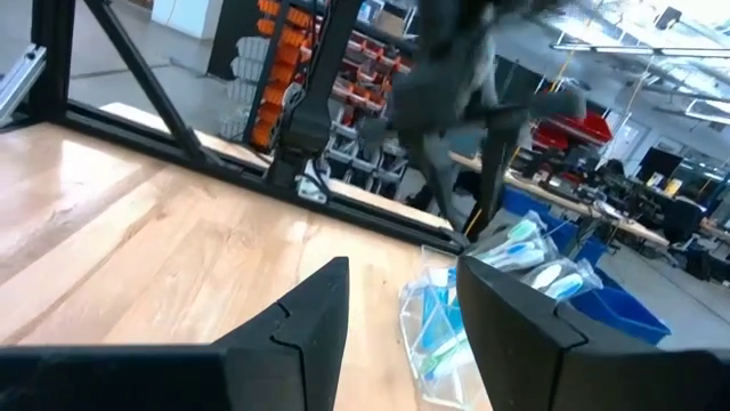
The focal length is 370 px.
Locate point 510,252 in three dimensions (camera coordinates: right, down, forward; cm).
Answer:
(15.9, 5.0, 40.6)

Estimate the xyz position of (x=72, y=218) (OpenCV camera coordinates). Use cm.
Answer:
(-32.1, 1.2, 39.7)

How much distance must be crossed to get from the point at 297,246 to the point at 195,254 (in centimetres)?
14.0

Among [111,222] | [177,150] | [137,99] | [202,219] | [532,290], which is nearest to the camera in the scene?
[532,290]

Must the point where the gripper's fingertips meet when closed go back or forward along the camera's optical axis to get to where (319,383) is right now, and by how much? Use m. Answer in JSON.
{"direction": "back", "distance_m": 0.039}

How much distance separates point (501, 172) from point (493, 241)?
146mm

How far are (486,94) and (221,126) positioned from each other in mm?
2963

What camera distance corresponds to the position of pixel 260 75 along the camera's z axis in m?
2.502

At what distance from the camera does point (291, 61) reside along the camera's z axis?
238.3 cm

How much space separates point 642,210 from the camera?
288.8cm

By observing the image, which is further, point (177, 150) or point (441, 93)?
point (177, 150)

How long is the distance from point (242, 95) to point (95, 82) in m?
1.264

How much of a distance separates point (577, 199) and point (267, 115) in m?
2.221

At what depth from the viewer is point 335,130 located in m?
2.215

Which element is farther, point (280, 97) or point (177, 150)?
point (280, 97)

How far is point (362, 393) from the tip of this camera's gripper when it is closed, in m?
0.284

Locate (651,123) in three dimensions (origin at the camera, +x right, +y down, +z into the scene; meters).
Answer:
(3.618, -1.063, 4.618)

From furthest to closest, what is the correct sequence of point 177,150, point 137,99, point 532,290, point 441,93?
point 137,99
point 177,150
point 441,93
point 532,290

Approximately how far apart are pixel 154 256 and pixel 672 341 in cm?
373.4

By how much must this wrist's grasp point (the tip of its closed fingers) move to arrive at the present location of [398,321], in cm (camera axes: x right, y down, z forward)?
(3.0, 12.5, 35.4)

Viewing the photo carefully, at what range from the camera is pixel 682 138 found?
4.583 m

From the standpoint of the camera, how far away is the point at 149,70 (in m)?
0.542

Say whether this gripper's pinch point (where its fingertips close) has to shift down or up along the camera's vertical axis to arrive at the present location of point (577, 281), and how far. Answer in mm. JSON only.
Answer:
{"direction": "down", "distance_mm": 54}

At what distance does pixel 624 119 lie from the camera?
4.669 m

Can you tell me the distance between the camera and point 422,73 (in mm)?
277

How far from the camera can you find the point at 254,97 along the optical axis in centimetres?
256.2
